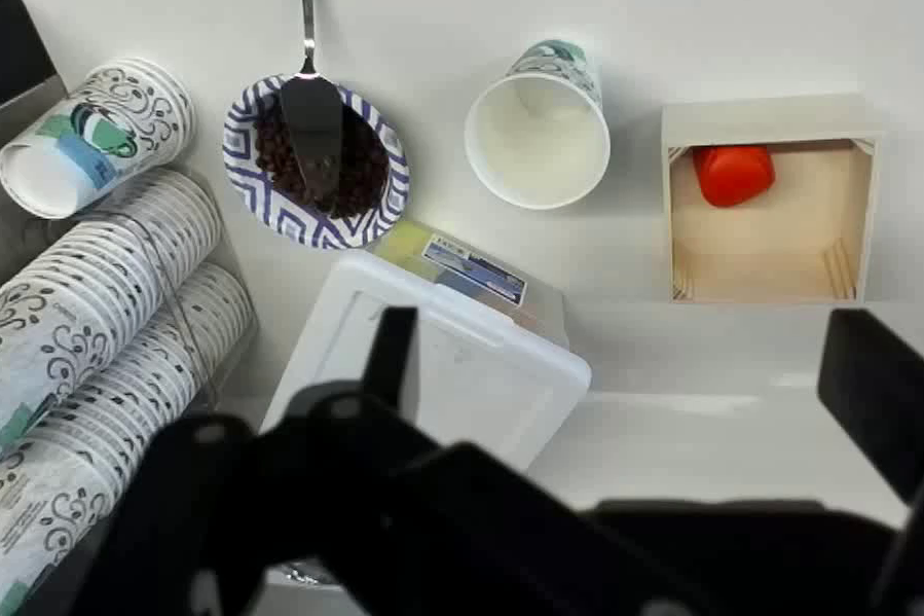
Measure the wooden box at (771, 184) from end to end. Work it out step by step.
Real size ≈ 15.0 cm
Opposite edges: (770, 99), (774, 302)
Size in the image = √((774 − 770)² + (302 − 99)²) = 203 px
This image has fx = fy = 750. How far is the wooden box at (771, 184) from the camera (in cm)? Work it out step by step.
Depth = focal length × real size ÷ size in the image = 750 × 15.0 ÷ 203 = 55.4 cm
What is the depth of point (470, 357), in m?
0.54
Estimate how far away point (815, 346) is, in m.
0.62
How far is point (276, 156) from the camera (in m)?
0.62
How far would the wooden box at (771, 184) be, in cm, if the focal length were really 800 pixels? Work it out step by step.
Depth = focal length × real size ÷ size in the image = 800 × 15.0 ÷ 203 = 59.1 cm
